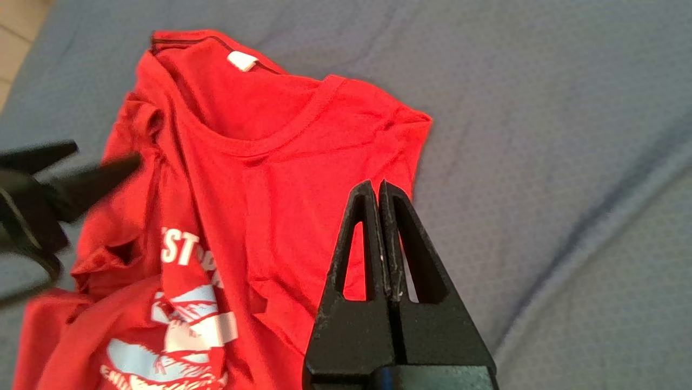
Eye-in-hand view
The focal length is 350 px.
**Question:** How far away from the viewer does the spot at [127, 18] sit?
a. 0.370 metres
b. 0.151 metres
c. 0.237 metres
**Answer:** a

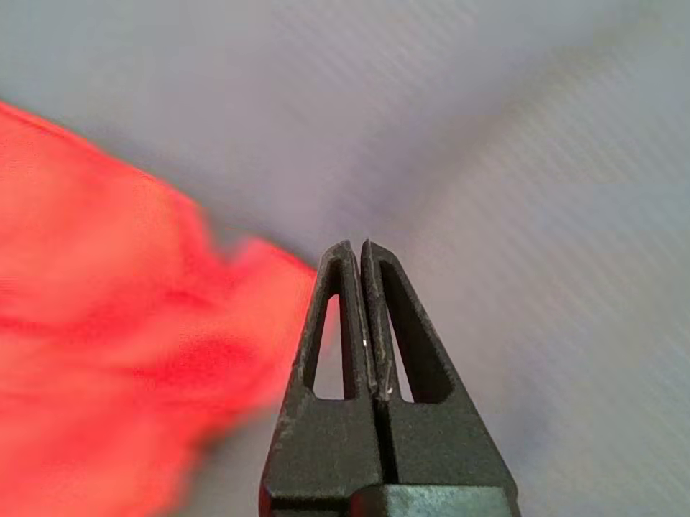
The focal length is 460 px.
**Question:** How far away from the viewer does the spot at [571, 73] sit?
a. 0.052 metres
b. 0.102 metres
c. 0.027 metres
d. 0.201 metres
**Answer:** d

